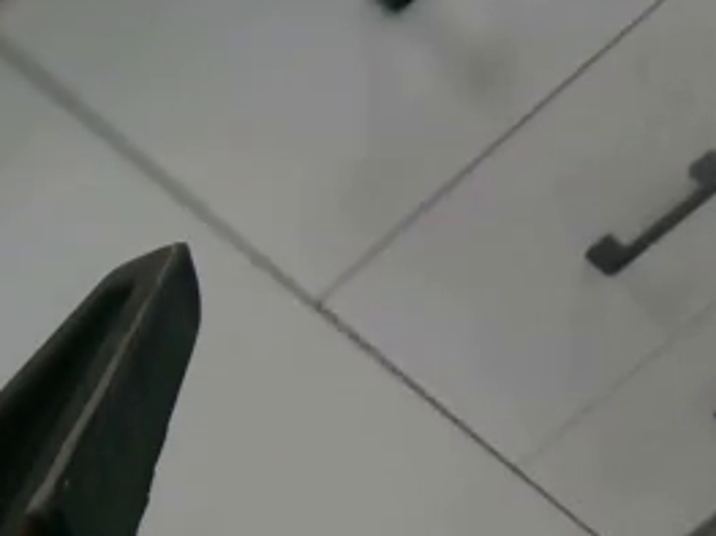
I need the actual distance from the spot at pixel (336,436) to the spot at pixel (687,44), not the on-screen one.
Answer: 31.6 centimeters
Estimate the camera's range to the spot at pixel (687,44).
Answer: 49.7 centimeters
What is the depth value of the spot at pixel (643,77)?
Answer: 50.1 centimeters
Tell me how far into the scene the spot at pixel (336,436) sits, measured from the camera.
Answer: 57.1 centimeters
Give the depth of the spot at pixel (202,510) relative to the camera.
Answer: 57.2 centimeters
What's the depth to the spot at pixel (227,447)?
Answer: 55.1 centimeters
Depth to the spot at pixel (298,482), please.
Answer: 58.2 centimeters
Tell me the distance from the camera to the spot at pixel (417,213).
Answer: 50.5 centimeters
